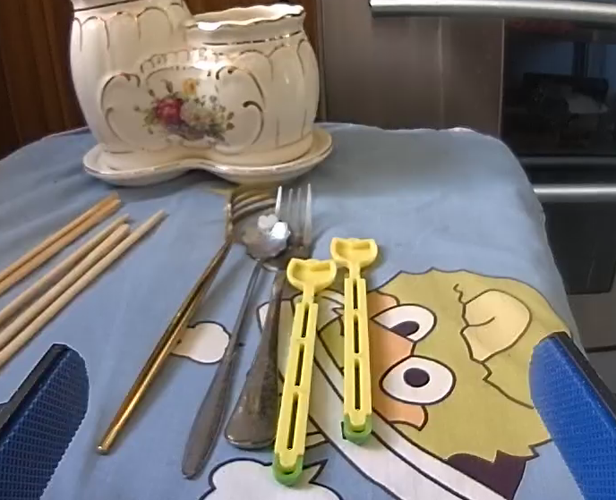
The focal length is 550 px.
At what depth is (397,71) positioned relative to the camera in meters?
0.579

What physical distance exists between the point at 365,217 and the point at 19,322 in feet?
0.676

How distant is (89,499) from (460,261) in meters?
0.209

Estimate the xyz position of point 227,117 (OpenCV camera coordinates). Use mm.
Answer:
(-51, -83, 339)

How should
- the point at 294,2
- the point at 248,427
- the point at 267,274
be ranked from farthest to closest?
the point at 294,2 > the point at 267,274 > the point at 248,427

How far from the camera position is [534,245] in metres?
0.294

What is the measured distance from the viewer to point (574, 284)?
0.693 m

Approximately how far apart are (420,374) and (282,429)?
0.206ft

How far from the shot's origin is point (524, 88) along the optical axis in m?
0.574

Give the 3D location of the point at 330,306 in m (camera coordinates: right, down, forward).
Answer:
(0.011, 0.027, 0.259)

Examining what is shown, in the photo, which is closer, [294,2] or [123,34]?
[123,34]

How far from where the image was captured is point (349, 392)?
0.660ft

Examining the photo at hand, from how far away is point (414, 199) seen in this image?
1.148 ft

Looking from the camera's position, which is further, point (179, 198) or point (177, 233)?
point (179, 198)

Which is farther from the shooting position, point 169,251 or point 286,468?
point 169,251

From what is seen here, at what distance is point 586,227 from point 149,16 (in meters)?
0.573

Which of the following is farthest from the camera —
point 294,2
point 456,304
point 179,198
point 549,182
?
point 549,182

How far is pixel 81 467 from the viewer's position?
17.8cm

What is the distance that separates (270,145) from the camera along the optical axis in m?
0.354

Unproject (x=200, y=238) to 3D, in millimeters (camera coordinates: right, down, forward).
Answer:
(-64, -6, 323)

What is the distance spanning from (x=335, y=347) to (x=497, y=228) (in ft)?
0.443

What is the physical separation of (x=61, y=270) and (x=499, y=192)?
0.276m

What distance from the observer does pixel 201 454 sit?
0.185 m
